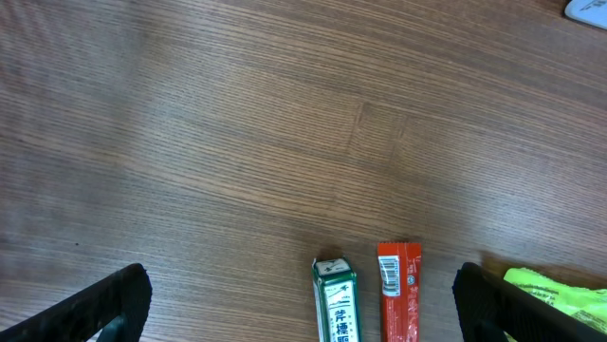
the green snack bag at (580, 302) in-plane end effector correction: right 23.9 cm; down 14.4 cm
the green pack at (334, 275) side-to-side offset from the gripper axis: right 2.3 cm
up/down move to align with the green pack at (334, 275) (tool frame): down 9.4 cm
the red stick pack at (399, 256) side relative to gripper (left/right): right
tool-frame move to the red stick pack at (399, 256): right 7.8 cm; down 9.8 cm; forward 12.2 cm
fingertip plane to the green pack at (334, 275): 9.7 cm
